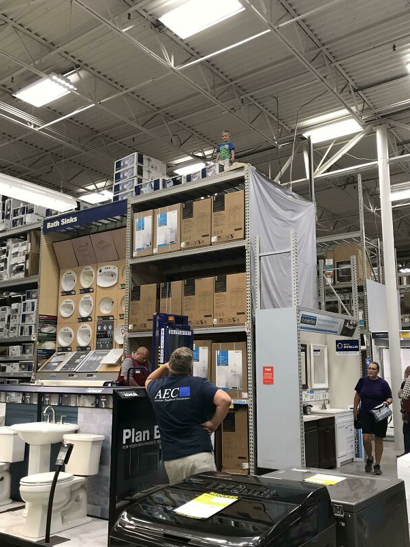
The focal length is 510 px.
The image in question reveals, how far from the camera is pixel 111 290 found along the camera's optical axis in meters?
7.52

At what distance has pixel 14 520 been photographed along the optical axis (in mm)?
4326

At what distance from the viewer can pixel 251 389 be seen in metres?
5.67

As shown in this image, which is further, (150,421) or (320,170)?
(320,170)

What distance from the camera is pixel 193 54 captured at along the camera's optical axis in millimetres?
8226

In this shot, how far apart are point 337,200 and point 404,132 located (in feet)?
12.4

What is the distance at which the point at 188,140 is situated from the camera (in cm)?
1123

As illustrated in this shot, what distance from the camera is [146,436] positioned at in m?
4.14

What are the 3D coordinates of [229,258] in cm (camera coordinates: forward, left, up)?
(722, -35, 21)

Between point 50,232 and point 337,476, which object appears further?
point 50,232

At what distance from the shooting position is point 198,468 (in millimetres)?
3209

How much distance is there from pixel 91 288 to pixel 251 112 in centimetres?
487

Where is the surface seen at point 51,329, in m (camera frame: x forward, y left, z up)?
(8.14, 2.43, -0.88)

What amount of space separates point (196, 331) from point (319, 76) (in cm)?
466

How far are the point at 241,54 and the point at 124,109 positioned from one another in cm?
280

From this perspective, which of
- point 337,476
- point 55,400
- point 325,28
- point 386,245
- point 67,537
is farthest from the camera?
point 386,245

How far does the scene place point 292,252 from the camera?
584cm

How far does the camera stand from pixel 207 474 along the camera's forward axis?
74.1 inches

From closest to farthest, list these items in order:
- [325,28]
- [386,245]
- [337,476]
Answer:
1. [337,476]
2. [325,28]
3. [386,245]

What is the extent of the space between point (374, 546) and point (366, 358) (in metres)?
8.77

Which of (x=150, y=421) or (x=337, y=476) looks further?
(x=150, y=421)

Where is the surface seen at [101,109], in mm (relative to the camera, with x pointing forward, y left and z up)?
(9810, 1981, 3126)

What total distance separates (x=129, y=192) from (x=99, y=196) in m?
6.49
